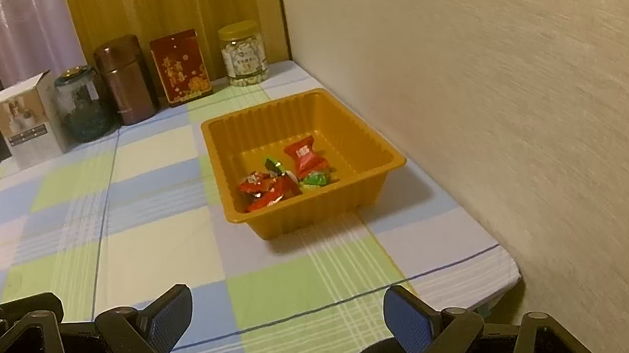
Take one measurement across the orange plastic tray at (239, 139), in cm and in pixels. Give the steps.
Real span ≈ 21.1 cm
Edge pixels: (218, 186), (380, 135)
Span in pixels = sqrt((380 - 218)^2 + (186 - 135)^2) = 170 px
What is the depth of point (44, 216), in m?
0.582
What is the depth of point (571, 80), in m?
0.223
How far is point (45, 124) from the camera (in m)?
0.710
